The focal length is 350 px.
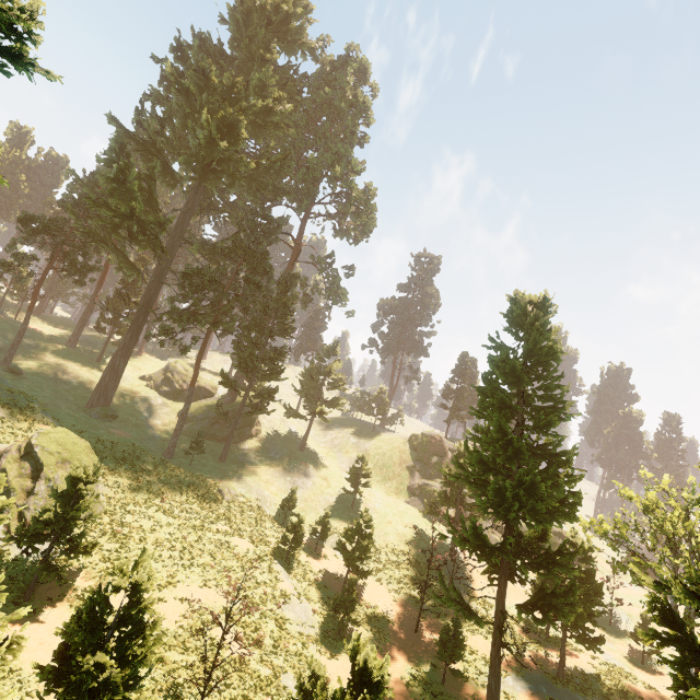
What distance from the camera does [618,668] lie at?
25.6 metres

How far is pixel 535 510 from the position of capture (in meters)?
17.6

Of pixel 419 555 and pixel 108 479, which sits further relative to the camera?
pixel 419 555

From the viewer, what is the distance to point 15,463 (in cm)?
1959

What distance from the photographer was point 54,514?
15906mm

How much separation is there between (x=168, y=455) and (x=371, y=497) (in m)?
24.0

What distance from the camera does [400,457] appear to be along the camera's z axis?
177ft

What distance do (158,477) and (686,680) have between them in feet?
110

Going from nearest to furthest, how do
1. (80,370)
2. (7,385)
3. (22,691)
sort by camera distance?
(22,691) → (7,385) → (80,370)

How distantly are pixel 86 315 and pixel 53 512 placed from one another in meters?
42.8

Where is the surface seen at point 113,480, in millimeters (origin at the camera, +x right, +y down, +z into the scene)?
(-17918, 9890, 26484)

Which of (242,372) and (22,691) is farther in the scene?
(242,372)

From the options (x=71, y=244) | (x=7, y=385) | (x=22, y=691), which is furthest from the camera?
(x=71, y=244)

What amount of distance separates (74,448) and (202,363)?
52716 mm

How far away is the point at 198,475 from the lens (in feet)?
115

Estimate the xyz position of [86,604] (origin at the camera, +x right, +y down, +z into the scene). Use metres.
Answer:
(-7.37, 7.12, 9.80)

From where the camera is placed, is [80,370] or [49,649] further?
[80,370]

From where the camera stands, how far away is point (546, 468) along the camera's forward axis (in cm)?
2012

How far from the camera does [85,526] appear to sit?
16.3 meters

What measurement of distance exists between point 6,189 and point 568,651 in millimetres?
99061

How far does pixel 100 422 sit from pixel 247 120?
35861 millimetres

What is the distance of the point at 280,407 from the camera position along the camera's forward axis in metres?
63.1

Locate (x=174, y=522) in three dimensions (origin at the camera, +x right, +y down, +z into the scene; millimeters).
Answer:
(-12837, 12597, 25594)
